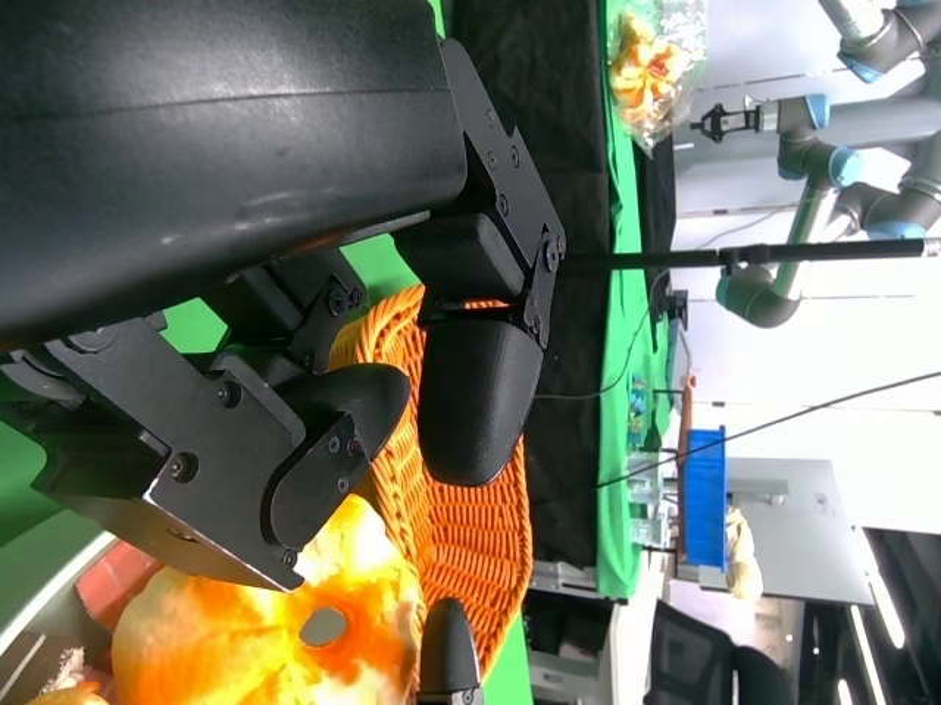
**Question:** The basket at 465,536 or the blue bin at 707,469, which one's closer?
**Answer:** the basket

**Question:** What's the minimum gripper opening that fits around the blue bin at 707,469?
**Answer:** about 7.7 centimeters

**Question:** how long is the thing, the blue bin at 707,469
**Answer:** about 26.2 centimeters

